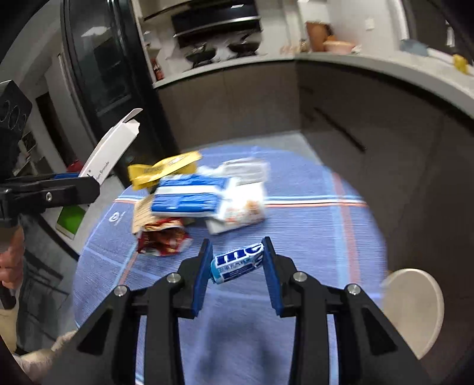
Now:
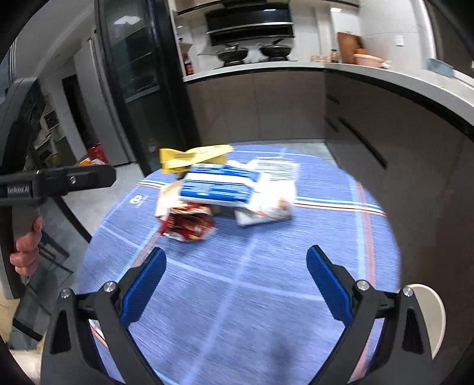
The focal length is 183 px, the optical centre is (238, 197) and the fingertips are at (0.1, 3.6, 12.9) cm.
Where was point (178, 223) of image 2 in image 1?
[153, 238]
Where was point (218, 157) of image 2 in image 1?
[186, 166]
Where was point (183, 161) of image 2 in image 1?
[152, 175]
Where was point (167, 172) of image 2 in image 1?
[138, 188]
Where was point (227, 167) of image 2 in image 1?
[194, 176]
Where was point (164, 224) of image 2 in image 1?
[140, 241]
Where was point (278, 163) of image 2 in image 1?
[246, 165]
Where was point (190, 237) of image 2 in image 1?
[167, 251]
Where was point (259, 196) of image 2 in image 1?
[227, 203]
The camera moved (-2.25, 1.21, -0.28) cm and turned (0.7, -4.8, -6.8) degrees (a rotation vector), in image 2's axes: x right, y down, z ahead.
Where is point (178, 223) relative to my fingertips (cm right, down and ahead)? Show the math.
In image 1: (153, 238)
Lens distortion: too large to triangulate
Depth ≈ 24.0 cm
Right of the camera ≈ -8.3 cm
Down from the camera ≈ 3.6 cm
Offset = (right, down, depth) - fingertips = (-8.3, 3.6, 24.0) - (0.1, 3.6, 12.9) = (-8.4, 0.0, 11.1) cm
If I closed now, would that point be between the fingertips? no
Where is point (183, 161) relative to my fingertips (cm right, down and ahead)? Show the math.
In image 1: (152, 175)
Lens distortion: too large to triangulate
Depth ≈ 29.3 cm
Right of the camera ≈ -9.3 cm
Down from the camera ≈ -6.0 cm
Offset = (right, down, depth) - fingertips = (-9.3, -6.0, 29.3) - (0.1, 3.6, 12.9) = (-9.4, -9.6, 16.4) cm
If I closed now, would that point be between the fingertips? no
